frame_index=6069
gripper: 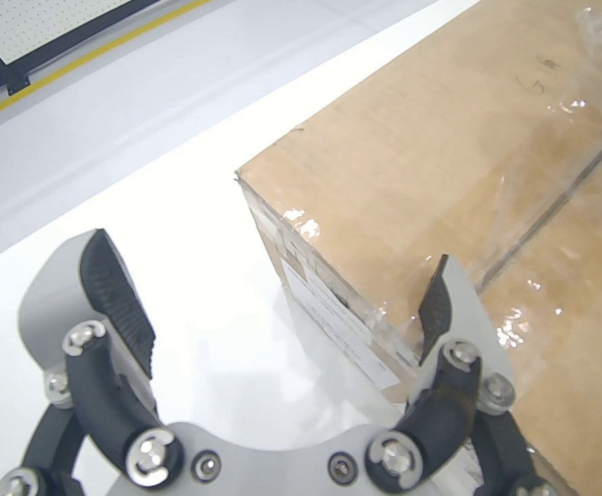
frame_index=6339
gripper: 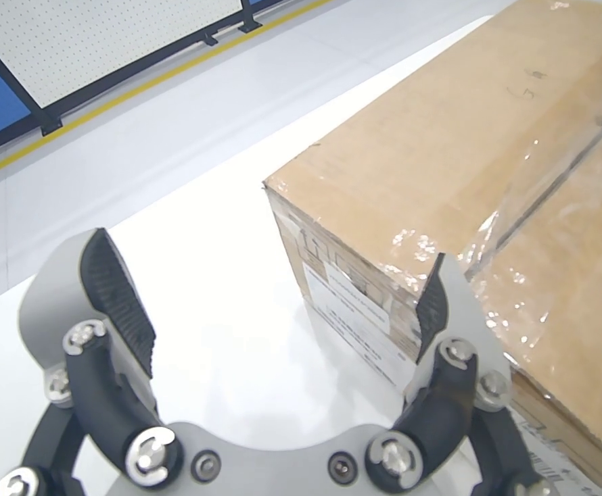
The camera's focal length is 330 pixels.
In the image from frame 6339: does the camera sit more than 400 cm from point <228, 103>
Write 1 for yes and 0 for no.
0
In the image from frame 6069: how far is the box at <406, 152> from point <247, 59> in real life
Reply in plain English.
My estimate is 166 cm.
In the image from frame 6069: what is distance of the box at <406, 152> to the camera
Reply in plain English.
Looks like 16 cm.
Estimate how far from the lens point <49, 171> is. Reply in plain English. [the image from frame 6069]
Depth: 132 cm.
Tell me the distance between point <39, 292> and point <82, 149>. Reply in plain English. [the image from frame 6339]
It comes to 206 cm.
